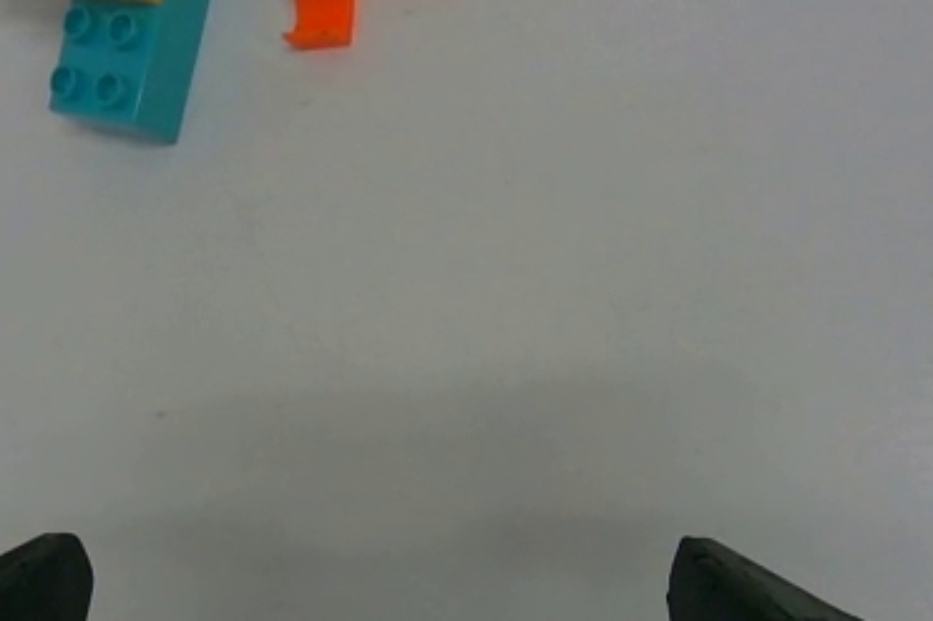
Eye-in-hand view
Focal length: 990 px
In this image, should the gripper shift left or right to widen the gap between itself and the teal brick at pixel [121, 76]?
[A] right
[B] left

A

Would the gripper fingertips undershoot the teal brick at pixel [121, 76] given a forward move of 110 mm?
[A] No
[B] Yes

B

